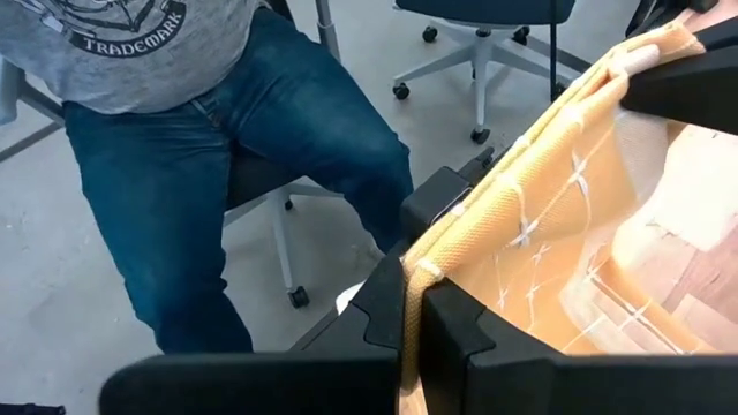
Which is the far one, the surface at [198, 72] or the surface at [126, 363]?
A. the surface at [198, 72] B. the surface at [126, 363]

B

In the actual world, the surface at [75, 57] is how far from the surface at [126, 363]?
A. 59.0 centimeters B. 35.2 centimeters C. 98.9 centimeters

C

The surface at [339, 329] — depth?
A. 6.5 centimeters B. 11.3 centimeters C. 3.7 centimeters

A

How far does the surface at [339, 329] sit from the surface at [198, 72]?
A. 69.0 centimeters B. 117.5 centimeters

A

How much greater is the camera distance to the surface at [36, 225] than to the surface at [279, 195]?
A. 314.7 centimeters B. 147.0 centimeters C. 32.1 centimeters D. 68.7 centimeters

C

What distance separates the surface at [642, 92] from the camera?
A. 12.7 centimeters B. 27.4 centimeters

A

